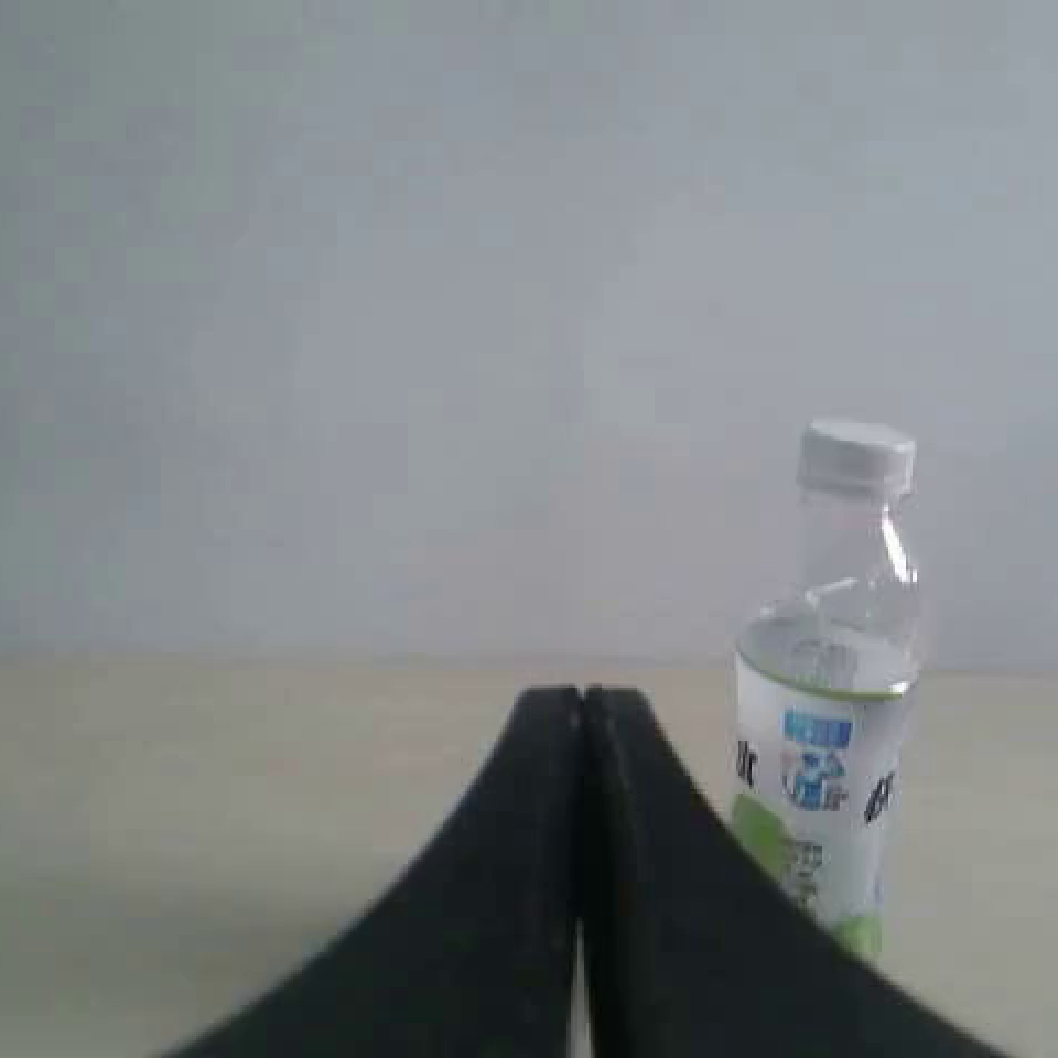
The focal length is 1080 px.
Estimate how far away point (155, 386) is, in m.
0.625
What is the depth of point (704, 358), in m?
0.643
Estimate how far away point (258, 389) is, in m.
0.630
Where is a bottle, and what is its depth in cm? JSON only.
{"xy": [825, 759], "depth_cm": 38.3}
